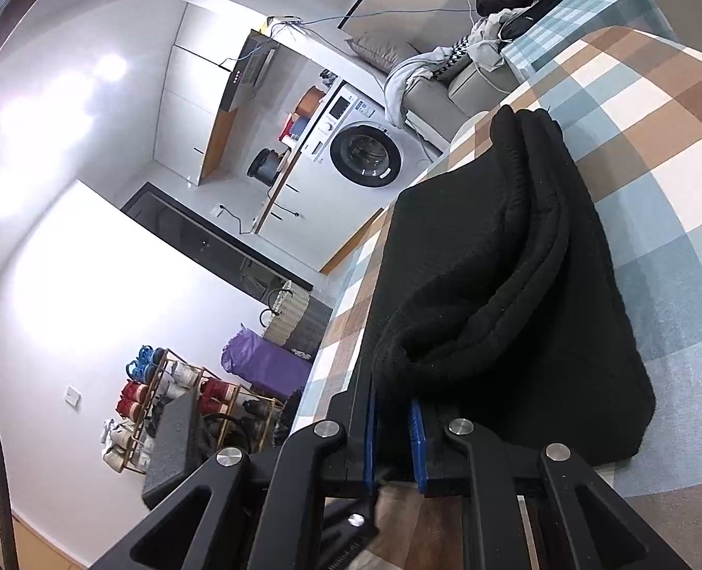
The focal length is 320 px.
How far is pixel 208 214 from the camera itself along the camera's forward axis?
3.283 meters

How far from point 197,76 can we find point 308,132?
4.074 ft

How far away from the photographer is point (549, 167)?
18.3 cm

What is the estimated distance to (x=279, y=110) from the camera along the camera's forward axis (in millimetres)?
2671

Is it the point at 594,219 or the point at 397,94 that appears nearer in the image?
the point at 594,219

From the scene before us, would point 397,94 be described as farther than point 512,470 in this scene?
Yes

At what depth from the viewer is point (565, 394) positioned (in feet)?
0.393

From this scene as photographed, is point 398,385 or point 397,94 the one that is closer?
point 398,385

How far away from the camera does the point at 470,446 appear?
71 millimetres

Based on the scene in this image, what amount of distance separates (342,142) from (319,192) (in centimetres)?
69.4

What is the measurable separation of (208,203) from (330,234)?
5.014ft

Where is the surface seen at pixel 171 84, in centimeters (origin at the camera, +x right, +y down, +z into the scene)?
(-178.6, -190.0, 217.6)

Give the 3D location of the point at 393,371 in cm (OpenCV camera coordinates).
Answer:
(1.4, 3.0, 10.5)

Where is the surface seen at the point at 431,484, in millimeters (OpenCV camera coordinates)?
(19, 51, 66)

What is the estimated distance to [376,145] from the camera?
83.43 inches

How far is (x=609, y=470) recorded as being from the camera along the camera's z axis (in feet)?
0.282

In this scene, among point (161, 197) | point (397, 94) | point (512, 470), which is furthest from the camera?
point (161, 197)

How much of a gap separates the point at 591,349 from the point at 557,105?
33.5cm

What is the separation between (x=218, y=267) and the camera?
138.01 inches

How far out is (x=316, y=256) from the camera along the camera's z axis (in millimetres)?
3512

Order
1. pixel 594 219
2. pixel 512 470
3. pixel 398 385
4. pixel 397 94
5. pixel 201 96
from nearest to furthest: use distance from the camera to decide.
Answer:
1. pixel 512 470
2. pixel 398 385
3. pixel 594 219
4. pixel 397 94
5. pixel 201 96

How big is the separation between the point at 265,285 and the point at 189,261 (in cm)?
153.4

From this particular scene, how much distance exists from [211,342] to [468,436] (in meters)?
2.272
